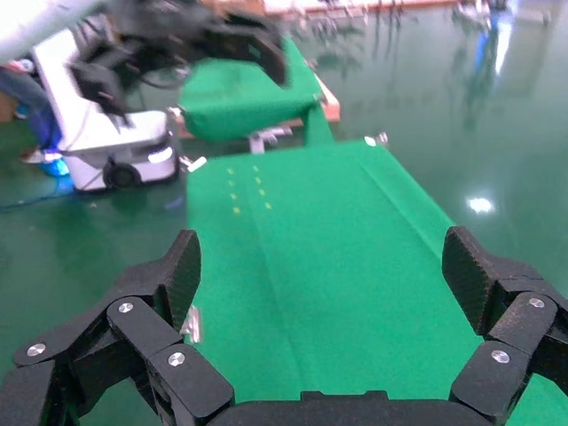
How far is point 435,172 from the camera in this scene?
1.901 m

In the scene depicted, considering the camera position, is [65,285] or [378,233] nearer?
[378,233]

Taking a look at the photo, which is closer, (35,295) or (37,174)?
(35,295)

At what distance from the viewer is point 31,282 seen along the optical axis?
1467 millimetres

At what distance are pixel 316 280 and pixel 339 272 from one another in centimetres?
4.6

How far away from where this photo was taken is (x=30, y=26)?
0.481m

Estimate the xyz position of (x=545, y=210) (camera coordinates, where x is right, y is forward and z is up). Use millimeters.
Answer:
(1114, 1597, 9)

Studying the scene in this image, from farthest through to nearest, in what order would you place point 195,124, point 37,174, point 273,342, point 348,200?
point 37,174
point 195,124
point 348,200
point 273,342

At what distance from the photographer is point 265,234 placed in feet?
2.680

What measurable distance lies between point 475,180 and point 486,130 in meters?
0.530

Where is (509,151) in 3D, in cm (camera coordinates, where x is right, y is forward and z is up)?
(118.7, 198.2, 32.4)

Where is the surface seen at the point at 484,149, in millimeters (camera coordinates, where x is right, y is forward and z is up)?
(1066, 2017, 338)

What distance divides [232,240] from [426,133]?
5.808 feet

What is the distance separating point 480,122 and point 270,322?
2.147 m

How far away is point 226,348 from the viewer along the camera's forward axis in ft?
1.981

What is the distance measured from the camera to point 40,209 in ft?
6.033

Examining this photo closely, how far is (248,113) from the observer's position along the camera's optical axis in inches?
54.46

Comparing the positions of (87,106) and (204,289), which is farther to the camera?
(87,106)

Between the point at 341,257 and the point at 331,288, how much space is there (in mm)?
81

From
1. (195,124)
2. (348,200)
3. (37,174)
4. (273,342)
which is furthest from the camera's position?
(37,174)

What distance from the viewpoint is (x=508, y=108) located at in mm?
2363

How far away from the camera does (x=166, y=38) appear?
294mm

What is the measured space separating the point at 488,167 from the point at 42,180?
89.68 inches
